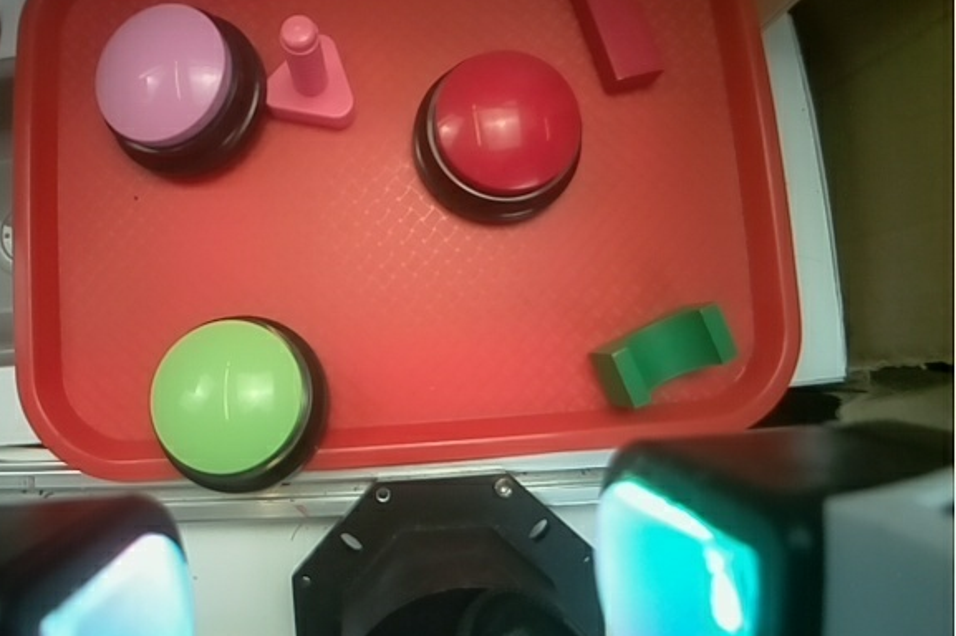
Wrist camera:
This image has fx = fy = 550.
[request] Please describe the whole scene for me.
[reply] A red tray holds three round, domed push buttons with black bases, in pink, red and green. Also on the tray are a pink triangular piece with an upright peg, a reddish block near the top edge and a green arch-shaped block. Parts of the gripper, with a bright cyan glow, appear along the bottom of the view.
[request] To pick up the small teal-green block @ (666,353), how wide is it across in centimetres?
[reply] 3.2 cm.
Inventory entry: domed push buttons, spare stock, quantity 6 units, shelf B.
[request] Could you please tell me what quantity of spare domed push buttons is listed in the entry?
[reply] The entry lists 6 units.
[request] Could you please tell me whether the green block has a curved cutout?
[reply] Yes, it does.
